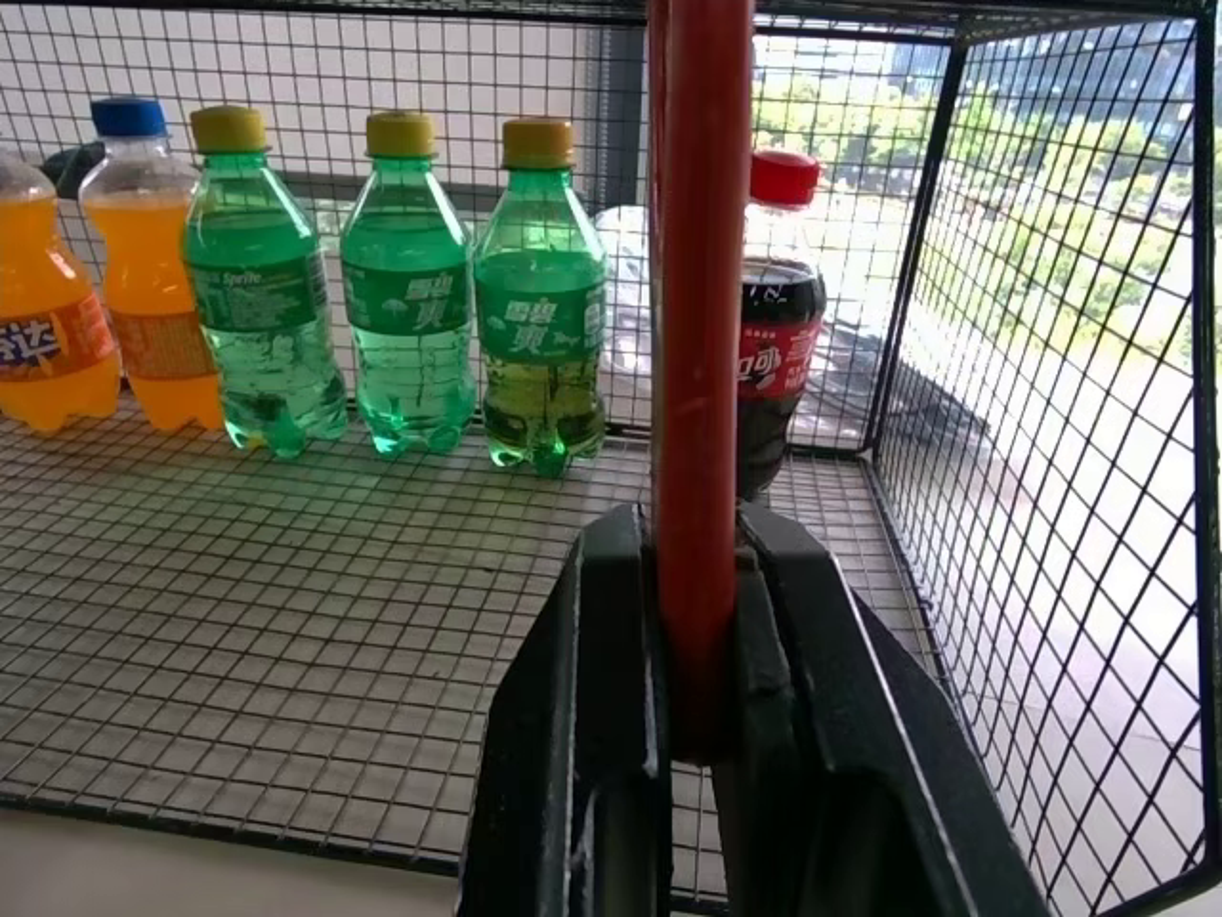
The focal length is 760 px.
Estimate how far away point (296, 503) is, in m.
0.349
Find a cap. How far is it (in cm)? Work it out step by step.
Position in the image: (783, 176)
Edge pixels: (785, 151), (785, 205)
Span in pixels = 205 - 151 = 54 px
True span ≈ 2.1 cm
Distance from the camera = focal length × true span / span in pixels = 760 × 2.1 / 54 = 29.6 cm
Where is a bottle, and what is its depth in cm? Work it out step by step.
Position in the image: (252, 256)
Edge pixels: (216, 108), (301, 449)
Span in pixels = √((301 - 216)² + (449 - 108)²) = 351 px
True span ≈ 15.9 cm
Distance from the camera = focal length × true span / span in pixels = 760 × 15.9 / 351 = 34.4 cm
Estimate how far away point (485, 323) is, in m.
0.342
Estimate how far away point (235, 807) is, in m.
0.212
